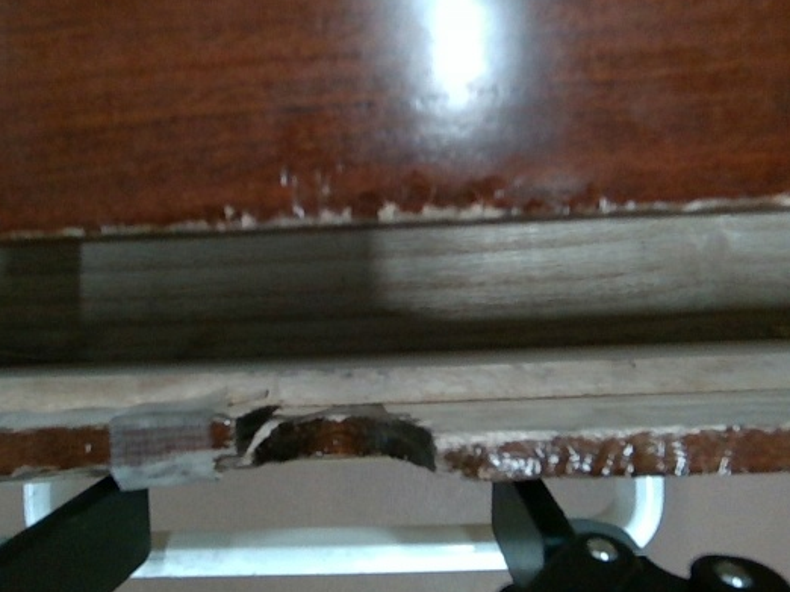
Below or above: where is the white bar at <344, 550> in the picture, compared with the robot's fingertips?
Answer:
below
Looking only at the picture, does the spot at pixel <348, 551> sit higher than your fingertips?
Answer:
no
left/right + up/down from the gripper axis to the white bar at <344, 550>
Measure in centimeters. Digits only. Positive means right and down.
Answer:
0.7, 3.1
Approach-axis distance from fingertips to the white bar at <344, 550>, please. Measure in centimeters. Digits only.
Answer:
1.5
